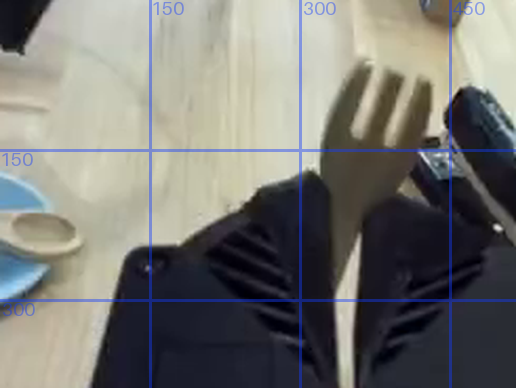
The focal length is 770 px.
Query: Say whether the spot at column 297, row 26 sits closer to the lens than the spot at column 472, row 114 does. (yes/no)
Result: no
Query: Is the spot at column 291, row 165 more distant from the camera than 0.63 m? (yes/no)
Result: no
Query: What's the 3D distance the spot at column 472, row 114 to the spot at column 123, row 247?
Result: 0.20 m
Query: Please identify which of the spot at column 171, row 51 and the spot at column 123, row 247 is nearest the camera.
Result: the spot at column 123, row 247
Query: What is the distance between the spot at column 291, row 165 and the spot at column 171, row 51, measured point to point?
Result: 0.12 m
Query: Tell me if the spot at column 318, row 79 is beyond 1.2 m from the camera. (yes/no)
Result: no
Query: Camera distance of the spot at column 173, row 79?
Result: 0.47 m
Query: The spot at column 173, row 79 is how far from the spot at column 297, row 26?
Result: 0.12 m
